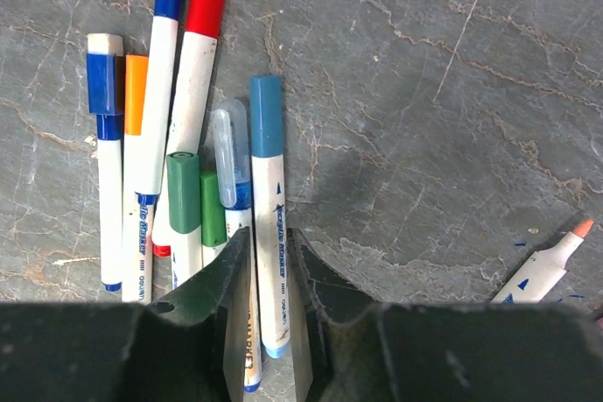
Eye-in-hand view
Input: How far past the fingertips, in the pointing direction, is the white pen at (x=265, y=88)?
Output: 0.037 meters
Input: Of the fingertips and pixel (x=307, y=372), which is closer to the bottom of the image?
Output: pixel (x=307, y=372)
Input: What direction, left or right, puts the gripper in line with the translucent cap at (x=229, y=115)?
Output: left
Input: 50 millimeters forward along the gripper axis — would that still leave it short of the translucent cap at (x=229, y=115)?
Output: no
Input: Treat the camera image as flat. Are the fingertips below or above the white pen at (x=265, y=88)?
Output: below
